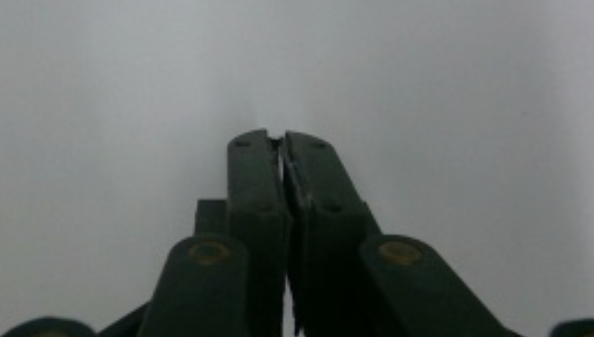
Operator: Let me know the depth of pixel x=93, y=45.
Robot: approx. 0.116 m
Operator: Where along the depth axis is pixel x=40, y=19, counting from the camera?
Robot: approx. 0.114 m
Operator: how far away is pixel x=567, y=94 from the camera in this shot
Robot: approx. 0.129 m
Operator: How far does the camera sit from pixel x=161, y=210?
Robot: approx. 0.120 m
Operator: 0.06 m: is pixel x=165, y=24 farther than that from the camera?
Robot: yep
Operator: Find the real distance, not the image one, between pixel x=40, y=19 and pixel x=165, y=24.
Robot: approx. 0.031 m
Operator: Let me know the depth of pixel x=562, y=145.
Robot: approx. 0.130 m
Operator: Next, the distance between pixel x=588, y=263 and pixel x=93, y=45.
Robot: approx. 0.131 m
